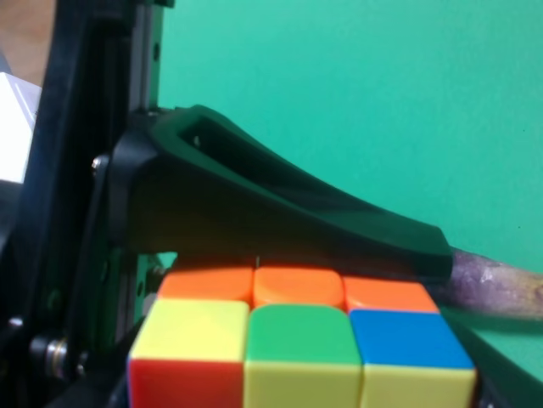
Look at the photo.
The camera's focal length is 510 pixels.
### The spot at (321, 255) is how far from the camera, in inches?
4.4 in.

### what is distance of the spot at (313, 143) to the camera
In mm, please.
Close to 427 mm.

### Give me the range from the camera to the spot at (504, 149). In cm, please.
The depth is 34.5 cm.

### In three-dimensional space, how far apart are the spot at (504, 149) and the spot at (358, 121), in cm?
Somewhere around 11.1 cm.

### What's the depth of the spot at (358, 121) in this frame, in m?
0.408 m, roughly.

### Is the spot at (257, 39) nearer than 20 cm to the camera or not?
No

